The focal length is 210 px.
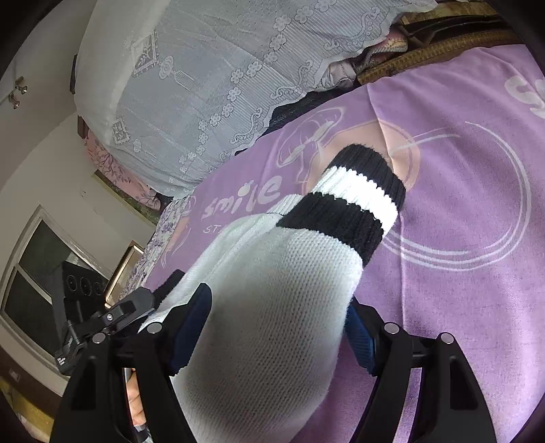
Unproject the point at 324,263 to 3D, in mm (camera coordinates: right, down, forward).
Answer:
(25, 15, 101)

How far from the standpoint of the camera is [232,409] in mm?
70

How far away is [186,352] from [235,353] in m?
0.03

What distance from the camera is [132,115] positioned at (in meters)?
0.65

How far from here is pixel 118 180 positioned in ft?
4.44

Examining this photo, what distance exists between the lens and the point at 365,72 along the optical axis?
345mm

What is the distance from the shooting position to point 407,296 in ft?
0.33

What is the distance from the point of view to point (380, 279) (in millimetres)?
123

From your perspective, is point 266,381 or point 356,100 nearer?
point 266,381

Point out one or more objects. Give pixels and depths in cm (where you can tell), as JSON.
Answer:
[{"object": "white knit sweater", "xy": [272, 323], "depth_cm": 9.0}, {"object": "black-and-white striped cuff", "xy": [354, 201], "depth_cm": 11.6}, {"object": "purple bedspread", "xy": [477, 204]}]

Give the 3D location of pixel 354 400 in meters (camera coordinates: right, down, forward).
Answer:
(0.046, 0.096, 0.085)

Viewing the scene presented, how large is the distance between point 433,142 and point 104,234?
200.3cm

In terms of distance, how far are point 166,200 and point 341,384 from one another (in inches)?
60.24

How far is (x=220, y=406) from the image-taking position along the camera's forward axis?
73 mm

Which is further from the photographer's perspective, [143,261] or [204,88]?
[143,261]

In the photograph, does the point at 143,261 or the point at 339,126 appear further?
the point at 143,261

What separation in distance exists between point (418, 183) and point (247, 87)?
1.836 feet

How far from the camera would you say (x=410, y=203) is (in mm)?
137
